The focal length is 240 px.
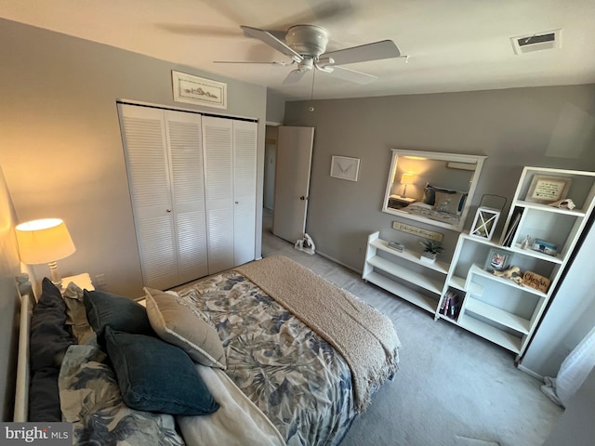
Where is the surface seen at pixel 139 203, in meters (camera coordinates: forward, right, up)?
(2.34, -1.54, 0.20)

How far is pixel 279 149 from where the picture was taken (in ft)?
13.6

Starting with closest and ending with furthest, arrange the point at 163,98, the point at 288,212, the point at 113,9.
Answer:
the point at 113,9 < the point at 163,98 < the point at 288,212

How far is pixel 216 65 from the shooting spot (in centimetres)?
224

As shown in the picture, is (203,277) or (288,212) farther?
(288,212)

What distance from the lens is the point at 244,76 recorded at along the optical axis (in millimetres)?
2523

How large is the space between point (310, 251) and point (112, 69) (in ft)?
10.5

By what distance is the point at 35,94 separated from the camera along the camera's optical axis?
1.70 metres

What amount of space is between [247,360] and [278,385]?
24 centimetres

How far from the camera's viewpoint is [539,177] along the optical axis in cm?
202

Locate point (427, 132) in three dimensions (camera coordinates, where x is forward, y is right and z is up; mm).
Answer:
(2664, 1444, 1009)

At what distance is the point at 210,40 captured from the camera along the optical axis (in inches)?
64.2

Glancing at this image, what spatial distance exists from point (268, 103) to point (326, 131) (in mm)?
1078

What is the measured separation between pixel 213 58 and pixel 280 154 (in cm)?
219

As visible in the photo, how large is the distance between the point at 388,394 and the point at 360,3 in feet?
8.08

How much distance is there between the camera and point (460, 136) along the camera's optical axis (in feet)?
8.06

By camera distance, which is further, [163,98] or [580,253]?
[163,98]

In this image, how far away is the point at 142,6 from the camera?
1.25 metres

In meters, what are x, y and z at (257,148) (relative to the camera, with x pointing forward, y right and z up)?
(3.11, -0.51, 0.97)

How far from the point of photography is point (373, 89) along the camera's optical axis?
2.66 m

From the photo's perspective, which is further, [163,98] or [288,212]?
[288,212]

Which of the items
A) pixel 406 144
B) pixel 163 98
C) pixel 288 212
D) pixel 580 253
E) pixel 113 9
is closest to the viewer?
pixel 113 9

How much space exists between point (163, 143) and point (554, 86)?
345 cm
